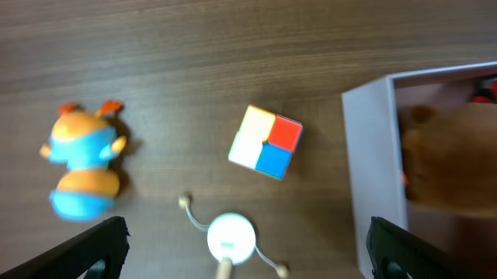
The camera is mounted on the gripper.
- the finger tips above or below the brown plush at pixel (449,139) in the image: below
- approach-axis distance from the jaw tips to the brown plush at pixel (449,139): 10.3 centimeters
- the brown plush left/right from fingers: 15.6 centimeters to the right
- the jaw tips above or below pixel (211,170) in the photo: below
